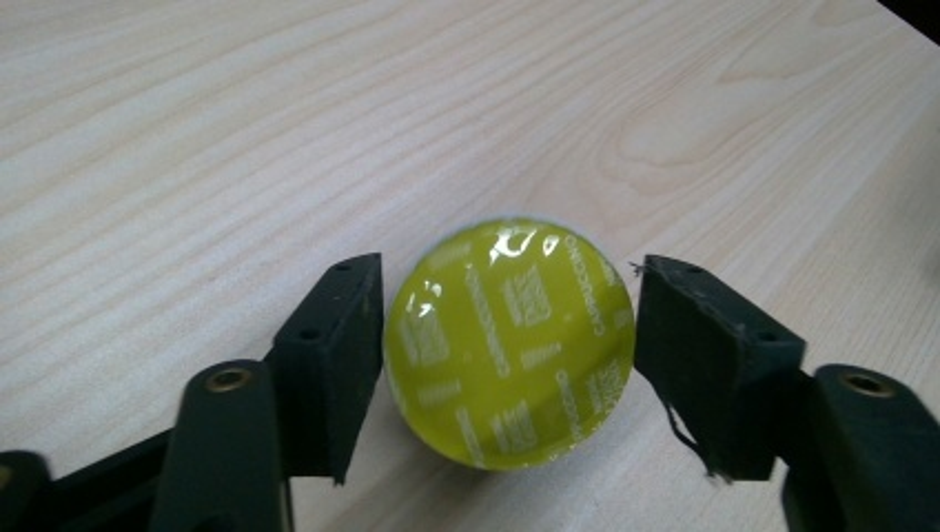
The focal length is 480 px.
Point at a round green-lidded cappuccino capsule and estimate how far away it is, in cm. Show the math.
Location: (511, 322)
Edges: (384, 344), (632, 344)
Size in pixels = 632 − 384 = 248 px
Physical size ≈ 4.8 cm
Depth = focal length × physical size ÷ size in pixels = 480 × 4.8 ÷ 248 = 9.3 cm
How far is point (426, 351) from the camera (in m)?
0.087
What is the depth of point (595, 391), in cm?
9.1
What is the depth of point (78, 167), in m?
0.134
